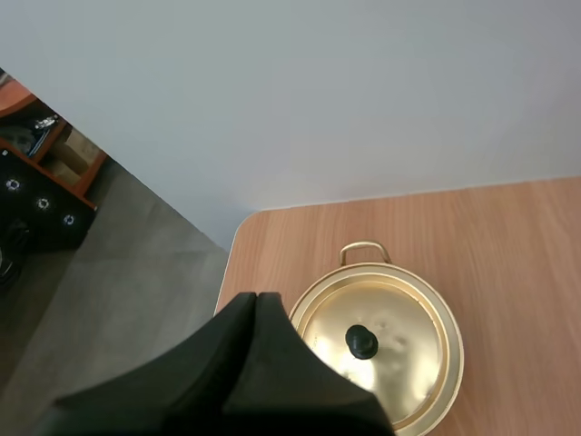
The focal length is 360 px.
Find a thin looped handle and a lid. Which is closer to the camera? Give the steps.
Thin looped handle: at (365, 244), depth: about 47.3 cm
Lid: at (404, 313), depth: about 33.9 cm
Compare the depths: 33.9 < 47.3
Answer: lid
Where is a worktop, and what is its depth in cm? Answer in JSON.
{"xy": [508, 246], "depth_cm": 40.5}
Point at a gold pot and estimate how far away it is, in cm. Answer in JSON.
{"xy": [456, 349], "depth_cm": 30.4}
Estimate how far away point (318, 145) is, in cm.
43.3
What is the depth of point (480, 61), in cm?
31.3
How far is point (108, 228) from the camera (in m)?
1.942
